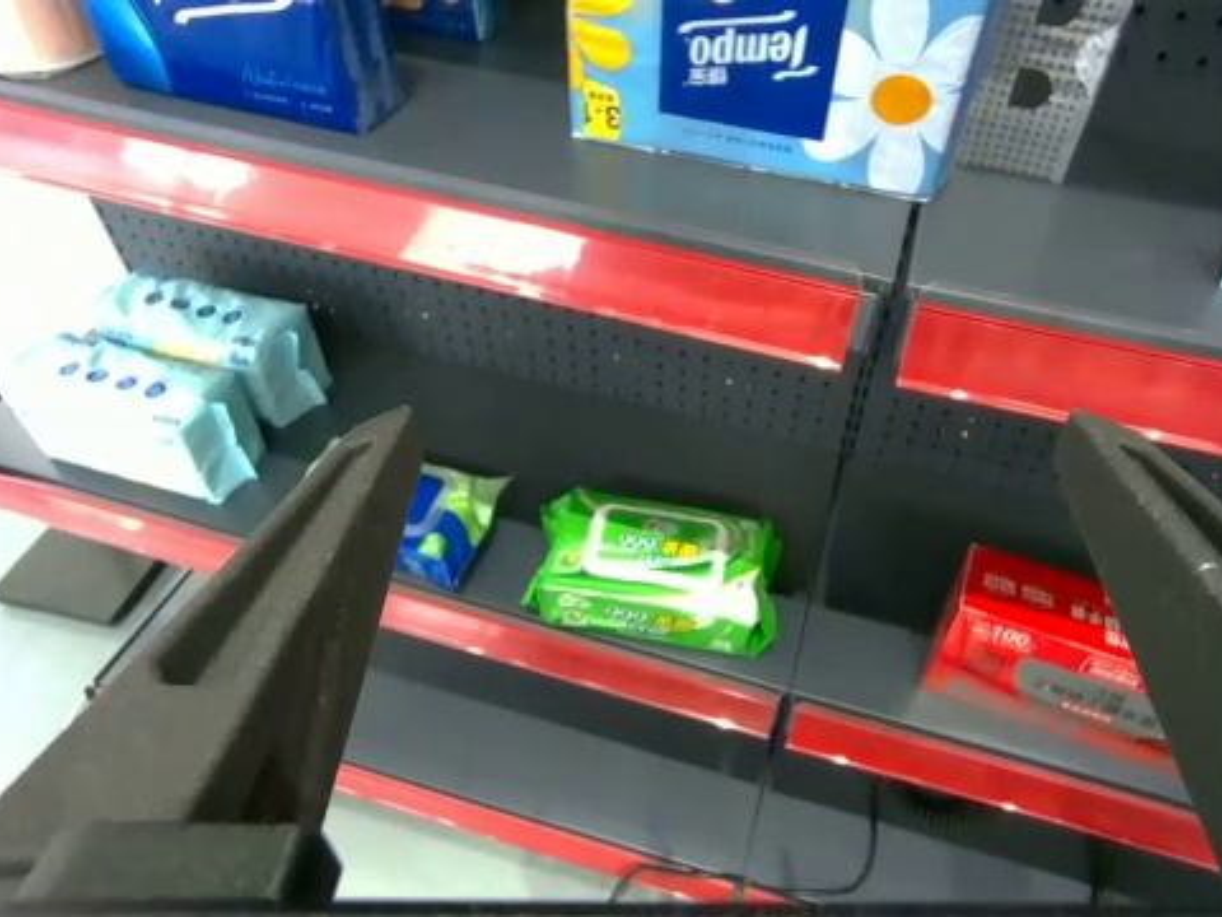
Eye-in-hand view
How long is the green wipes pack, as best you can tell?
176 millimeters

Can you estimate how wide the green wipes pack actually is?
110 millimeters

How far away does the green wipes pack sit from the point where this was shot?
654 millimeters

